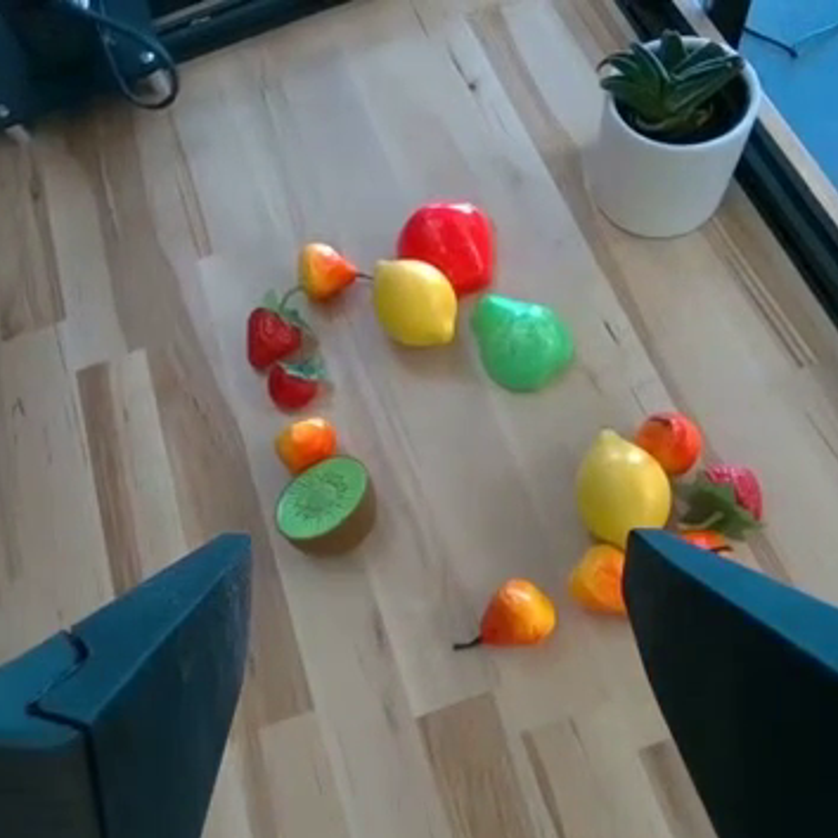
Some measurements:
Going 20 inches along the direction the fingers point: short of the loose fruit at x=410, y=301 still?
No
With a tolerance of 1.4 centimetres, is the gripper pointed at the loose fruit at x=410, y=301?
No
